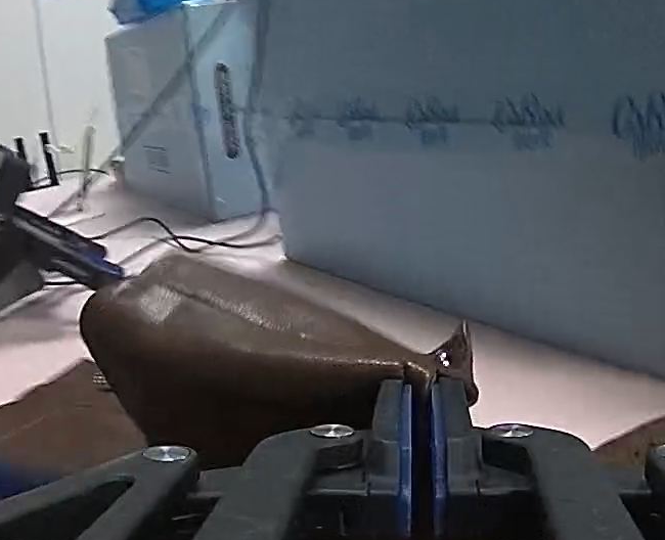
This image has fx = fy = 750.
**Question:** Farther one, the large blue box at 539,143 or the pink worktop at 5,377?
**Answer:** I'd go with the pink worktop.

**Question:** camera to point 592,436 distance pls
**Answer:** 35.5cm, roughly.

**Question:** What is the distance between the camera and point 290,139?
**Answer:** Looks like 66.3cm.

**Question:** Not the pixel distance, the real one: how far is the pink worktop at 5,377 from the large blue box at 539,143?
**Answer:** Roughly 41.3cm in a straight line.

